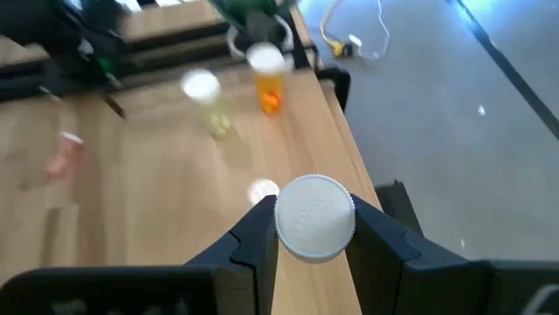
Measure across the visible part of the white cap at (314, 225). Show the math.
True size ≈ 2.8 cm
Opposite edges: (314, 174), (314, 262)
Size in the image = 262 - 174 = 88 px
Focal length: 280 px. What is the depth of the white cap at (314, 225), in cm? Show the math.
Depth = focal length · true size / size in the image = 280 · 2.8 / 88 = 8.9 cm
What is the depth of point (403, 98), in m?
1.509
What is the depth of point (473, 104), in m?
1.479
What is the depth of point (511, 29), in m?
1.720
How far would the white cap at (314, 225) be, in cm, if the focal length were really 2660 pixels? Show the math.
Depth = focal length · true size / size in the image = 2660 · 2.8 / 88 = 84.6 cm
